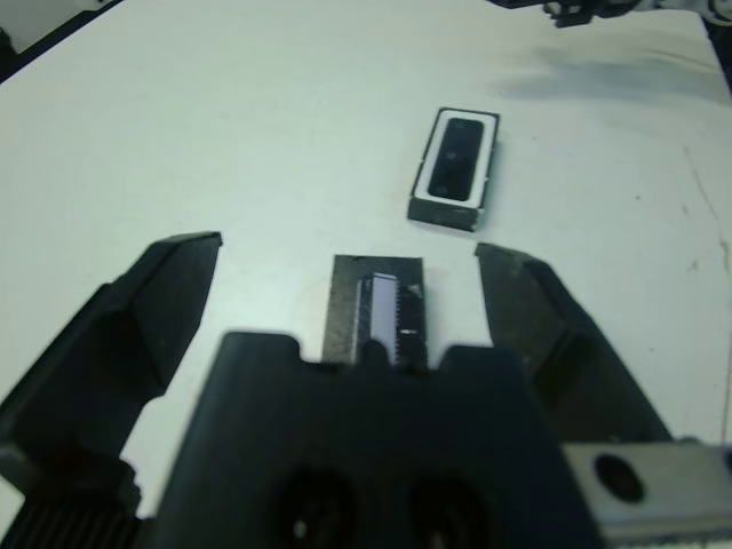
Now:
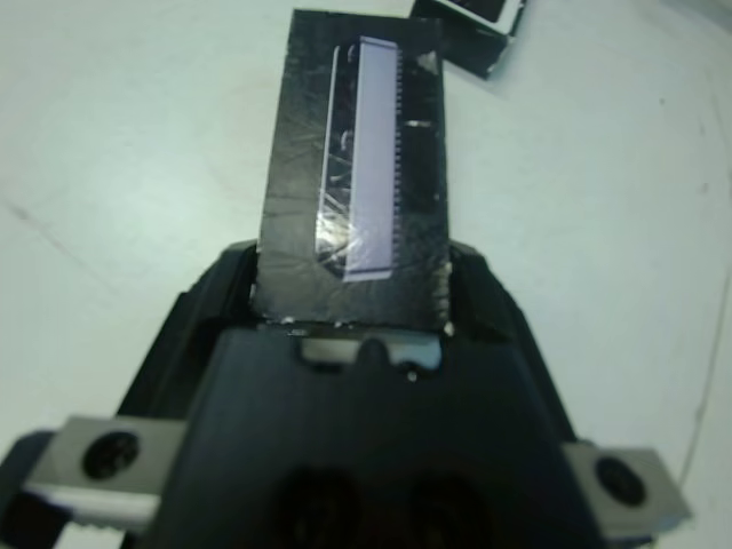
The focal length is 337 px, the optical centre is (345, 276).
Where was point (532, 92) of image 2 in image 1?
[512, 229]
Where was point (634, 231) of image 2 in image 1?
[624, 325]
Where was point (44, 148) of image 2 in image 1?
[206, 353]
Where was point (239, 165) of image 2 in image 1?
[315, 339]
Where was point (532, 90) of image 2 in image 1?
[512, 228]
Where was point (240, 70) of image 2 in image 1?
[306, 274]
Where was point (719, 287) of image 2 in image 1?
[723, 356]
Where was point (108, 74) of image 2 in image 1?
[233, 298]
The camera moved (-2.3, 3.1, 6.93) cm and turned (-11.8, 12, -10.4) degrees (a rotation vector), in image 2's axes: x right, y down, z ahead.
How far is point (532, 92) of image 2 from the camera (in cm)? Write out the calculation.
Match in image 1: (512, 229)
Lens distortion: small
Without the rotation = (512, 229) rotated by (11.8, -12, 10.4) degrees = (448, 186)
Parallax in y = 186 - 92 = 94 px
Pixels from centre = 186 - 276 = -90 px
Depth = (focal length · move down - pixels from centre · move ahead) / parallax = (337 · 3.1 - (-90) · 6.93) / 94 = (1044.7 - (-623.7)) / 94 = 1668.4 / 94 = 17.7 cm
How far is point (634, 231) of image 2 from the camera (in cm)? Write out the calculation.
Match in image 1: (624, 325)
Lens distortion: small
Without the rotation = (624, 325) rotated by (11.8, -12, 10.4) degrees = (512, 290)
Parallax in x = 512 - 634 = -122 px
Pixels from centre = 512 - 345 = 167 px
Depth = (focal length · move right - pixels from centre · move ahead) / parallax = (337 · (-2.3) - 167 · 6.93) / (-122) = (-775.1 - 1157.31) / (-122) = -1932.41 / (-122) = 15.8 cm
